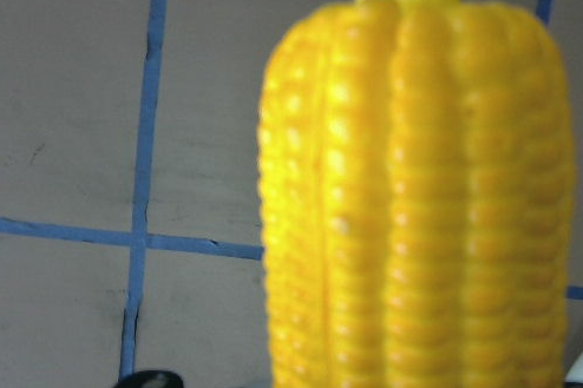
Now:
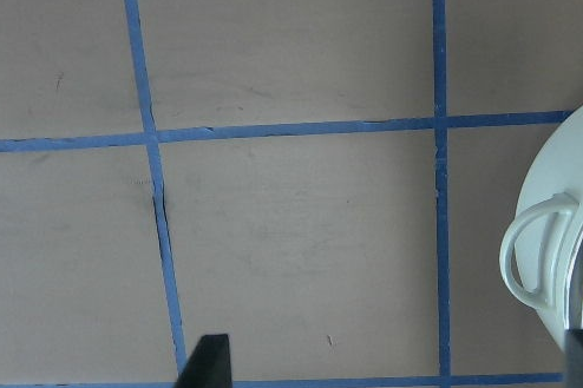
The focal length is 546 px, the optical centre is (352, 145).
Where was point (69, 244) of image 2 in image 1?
[3, 348]
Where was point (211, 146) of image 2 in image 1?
[211, 263]
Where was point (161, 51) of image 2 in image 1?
[175, 142]
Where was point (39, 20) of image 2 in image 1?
[27, 76]
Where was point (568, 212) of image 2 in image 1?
out of view
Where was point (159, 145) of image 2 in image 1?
[147, 251]
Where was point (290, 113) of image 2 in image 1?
hidden
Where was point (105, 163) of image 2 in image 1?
[73, 260]
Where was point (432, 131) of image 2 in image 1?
hidden
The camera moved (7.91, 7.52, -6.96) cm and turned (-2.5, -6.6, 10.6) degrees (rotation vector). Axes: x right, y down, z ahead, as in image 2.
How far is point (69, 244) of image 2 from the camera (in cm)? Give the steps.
Match in image 1: (3, 348)
Lens distortion: small
Corrected for the turn = (3, 348) rotated by (2.5, 6.6, -10.6) degrees = (127, 361)
Disparity in y = 361 - 244 = 117 px
Pixels from centre = 361 - 145 = 216 px
Depth = (focal length * move down - pixels from centre * move ahead) / disparity = (546 * 7.52 - 216 * (-6.96)) / 117 = (4105.92 - (-1503.36)) / 117 = 5609.28 / 117 = 47.9 cm
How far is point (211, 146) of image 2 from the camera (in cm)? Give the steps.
Match in image 1: (211, 263)
Lens distortion: small
Corrected for the turn = (211, 263) rotated by (2.5, 6.6, -10.6) degrees = (298, 254)
Disparity in y = 254 - 146 = 108 px
Pixels from centre = 254 - 145 = 109 px
Depth = (focal length * move down - pixels from centre * move ahead) / disparity = (546 * 7.52 - 109 * (-6.96)) / 108 = (4105.92 - (-758.64)) / 108 = 4864.56 / 108 = 45.0 cm
